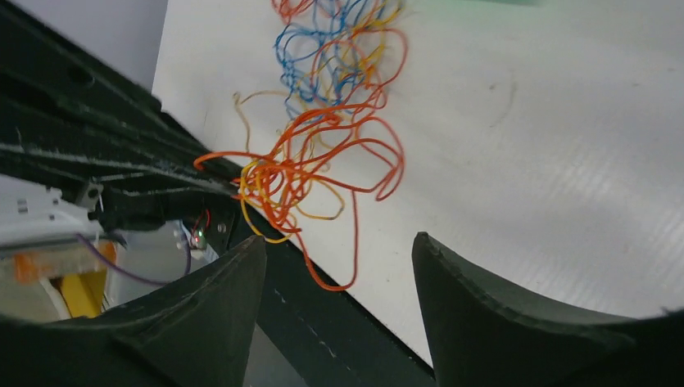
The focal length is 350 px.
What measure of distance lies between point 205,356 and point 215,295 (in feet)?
0.047

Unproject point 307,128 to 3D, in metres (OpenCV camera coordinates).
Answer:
(-0.040, -0.074, 0.398)

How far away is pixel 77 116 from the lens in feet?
0.488

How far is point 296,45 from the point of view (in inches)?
15.93

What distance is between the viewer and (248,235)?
47.6cm

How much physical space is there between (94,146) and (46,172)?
0.048m

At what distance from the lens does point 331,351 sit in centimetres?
39.1

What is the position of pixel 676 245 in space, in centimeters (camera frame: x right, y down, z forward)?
(19.9, 3.1, 20.7)

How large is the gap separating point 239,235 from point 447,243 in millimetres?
302

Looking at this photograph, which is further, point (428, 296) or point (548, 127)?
point (548, 127)

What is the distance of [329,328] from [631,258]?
28.3 centimetres

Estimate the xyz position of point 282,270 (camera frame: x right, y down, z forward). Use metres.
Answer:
(-0.076, 0.096, 0.438)

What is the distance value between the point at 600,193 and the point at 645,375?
0.769ft

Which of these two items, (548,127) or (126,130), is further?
(548,127)

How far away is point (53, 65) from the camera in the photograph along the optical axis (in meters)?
0.143

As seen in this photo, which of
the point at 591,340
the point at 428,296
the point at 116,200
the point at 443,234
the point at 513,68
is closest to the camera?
the point at 591,340

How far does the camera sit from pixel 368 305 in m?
0.356

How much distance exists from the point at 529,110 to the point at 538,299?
0.217m

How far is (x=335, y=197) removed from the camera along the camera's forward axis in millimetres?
379

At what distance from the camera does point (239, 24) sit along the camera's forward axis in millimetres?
473

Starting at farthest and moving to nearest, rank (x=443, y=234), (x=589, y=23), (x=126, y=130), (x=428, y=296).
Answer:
(x=443, y=234), (x=589, y=23), (x=126, y=130), (x=428, y=296)

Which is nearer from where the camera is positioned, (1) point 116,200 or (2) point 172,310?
(2) point 172,310

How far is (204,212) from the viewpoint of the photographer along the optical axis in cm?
54.0
